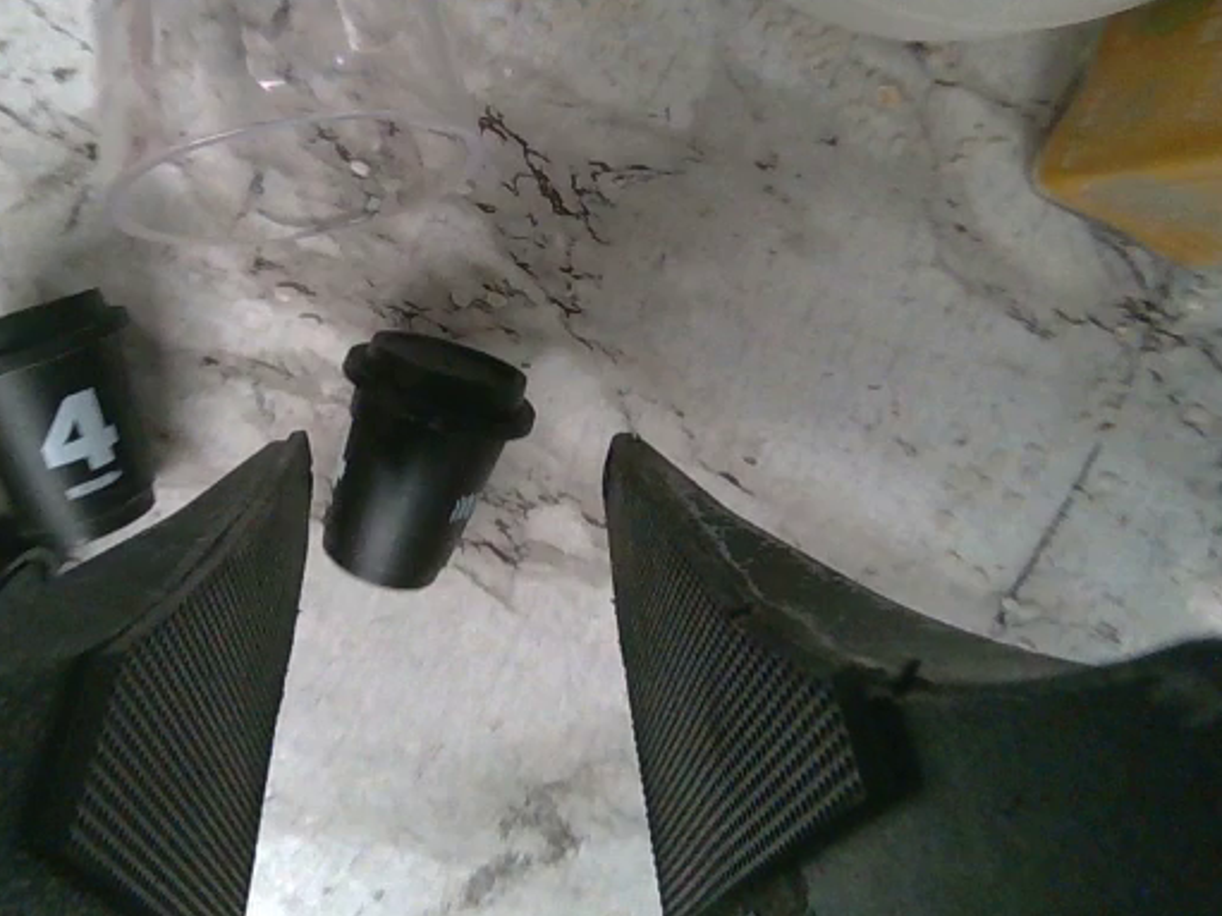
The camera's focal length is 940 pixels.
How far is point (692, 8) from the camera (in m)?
0.192
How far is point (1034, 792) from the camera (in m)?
0.041
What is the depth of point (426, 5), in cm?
18.9
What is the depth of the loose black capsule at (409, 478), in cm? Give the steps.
True size ≈ 4.6 cm
Edge pixels: (374, 584), (454, 346)
Apparent size = √((454 - 374)² + (584 - 346)²) = 251 px
Distance = focal length · true size / apparent size = 940 · 4.6 / 251 = 17.2 cm
